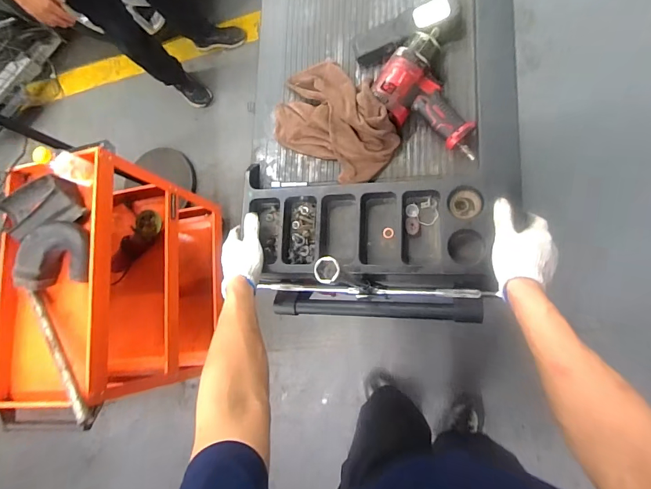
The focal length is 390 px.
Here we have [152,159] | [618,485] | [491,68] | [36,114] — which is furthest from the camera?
[36,114]

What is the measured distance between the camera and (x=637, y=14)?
4.447 ft

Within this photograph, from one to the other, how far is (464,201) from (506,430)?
1.060 metres

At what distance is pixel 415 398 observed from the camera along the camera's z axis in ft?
4.691

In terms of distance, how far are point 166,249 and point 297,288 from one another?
730 mm

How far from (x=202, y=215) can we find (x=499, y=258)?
4.306 feet

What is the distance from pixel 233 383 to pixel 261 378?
47mm

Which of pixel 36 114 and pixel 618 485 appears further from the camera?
pixel 36 114

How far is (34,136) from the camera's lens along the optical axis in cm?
134.2

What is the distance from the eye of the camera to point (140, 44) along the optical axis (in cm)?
158.4

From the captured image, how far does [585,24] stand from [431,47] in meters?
1.239

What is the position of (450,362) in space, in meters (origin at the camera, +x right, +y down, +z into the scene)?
(0.454, 0.428, 1.408)

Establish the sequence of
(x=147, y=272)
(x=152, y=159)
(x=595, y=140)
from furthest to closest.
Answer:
(x=152, y=159) > (x=595, y=140) > (x=147, y=272)

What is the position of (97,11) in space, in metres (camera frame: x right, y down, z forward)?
(-0.797, -0.813, 1.358)

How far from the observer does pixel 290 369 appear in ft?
4.965

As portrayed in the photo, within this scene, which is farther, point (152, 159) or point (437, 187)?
point (152, 159)

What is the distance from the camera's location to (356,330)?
4.916ft

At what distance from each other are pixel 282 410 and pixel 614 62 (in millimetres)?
1797

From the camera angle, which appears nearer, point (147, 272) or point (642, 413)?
point (642, 413)

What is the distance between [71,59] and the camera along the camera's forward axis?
1.955 m

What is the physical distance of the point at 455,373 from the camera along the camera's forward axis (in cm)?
140.7

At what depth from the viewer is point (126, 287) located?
1.325 meters

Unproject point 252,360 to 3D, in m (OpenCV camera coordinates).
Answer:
(-0.091, 0.144, 0.481)
